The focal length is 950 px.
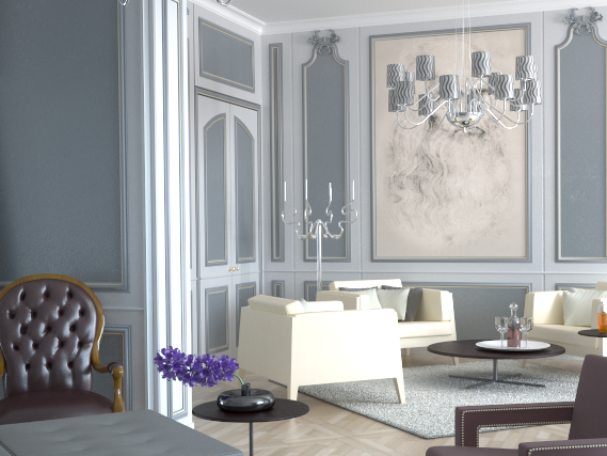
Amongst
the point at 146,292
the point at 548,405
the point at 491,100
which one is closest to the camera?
the point at 548,405

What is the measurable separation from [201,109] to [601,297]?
3.17 m

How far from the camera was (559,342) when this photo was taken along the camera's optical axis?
249 inches

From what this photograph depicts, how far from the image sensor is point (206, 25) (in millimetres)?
7106

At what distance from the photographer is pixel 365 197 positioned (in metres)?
7.76

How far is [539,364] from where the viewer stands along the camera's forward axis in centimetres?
687

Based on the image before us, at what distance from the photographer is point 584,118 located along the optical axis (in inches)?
282

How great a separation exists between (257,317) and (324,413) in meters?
0.75

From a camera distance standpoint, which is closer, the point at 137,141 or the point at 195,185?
the point at 137,141

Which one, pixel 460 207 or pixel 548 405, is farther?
pixel 460 207

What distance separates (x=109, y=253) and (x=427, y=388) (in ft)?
8.01

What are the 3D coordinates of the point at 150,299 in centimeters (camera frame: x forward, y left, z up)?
(433, 70, -33)

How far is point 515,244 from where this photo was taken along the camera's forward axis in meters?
7.33

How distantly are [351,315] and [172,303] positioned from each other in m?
1.25

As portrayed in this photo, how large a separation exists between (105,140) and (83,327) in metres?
0.87

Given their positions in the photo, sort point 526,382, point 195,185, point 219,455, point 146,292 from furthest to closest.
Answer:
point 195,185, point 526,382, point 146,292, point 219,455

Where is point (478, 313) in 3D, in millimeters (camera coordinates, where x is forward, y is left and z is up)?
(7437, -1380, -674)

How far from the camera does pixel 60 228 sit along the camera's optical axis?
14.7ft

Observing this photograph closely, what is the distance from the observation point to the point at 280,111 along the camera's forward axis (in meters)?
8.00

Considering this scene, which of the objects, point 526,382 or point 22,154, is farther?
point 526,382

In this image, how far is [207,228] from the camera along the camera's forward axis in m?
7.06

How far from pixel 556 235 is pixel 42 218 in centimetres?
417

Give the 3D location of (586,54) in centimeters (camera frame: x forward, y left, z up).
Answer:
(715, -213, 130)
